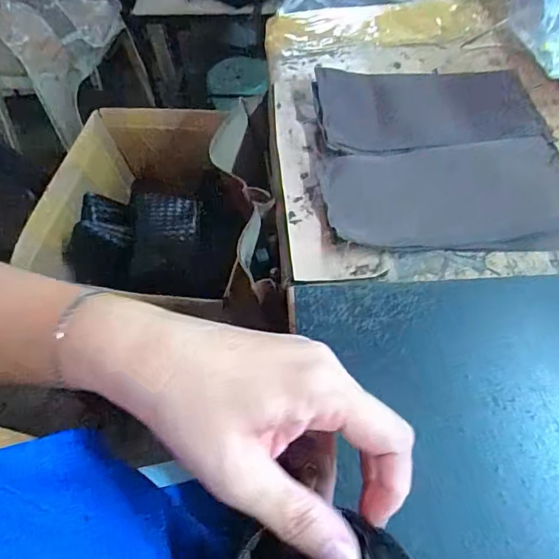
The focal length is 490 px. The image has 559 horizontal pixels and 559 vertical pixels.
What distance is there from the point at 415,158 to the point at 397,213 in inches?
3.05

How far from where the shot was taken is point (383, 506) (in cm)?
19.9

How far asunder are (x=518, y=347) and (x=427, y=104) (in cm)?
30.1

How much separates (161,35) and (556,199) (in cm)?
194.3

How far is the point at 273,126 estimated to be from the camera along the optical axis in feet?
1.841

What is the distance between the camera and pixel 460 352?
36.3 cm

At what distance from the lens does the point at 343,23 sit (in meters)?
0.664

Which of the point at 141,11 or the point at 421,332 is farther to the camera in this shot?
the point at 141,11

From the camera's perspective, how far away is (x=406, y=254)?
435 mm

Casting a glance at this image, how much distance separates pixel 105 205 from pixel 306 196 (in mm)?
527

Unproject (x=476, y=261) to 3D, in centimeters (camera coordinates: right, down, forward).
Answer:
(17.5, -1.6, 43.3)

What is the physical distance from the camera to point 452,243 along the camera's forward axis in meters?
0.440

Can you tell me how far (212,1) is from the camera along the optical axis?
4.540 feet

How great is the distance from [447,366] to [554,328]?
0.092m

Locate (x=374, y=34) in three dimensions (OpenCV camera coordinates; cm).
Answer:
(12.6, -32.4, 64.4)

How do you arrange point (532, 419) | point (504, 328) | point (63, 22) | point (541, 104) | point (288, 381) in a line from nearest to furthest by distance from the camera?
point (288, 381)
point (532, 419)
point (504, 328)
point (541, 104)
point (63, 22)

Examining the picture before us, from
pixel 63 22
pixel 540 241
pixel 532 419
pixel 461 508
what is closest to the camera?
pixel 461 508

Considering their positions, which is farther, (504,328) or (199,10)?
(199,10)

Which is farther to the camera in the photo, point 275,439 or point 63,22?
point 63,22

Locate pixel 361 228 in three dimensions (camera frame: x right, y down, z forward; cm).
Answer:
(7.4, -4.5, 43.8)

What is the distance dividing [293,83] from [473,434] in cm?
44.4

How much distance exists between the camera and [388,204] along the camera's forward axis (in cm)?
45.6

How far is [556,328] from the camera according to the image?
1.218ft
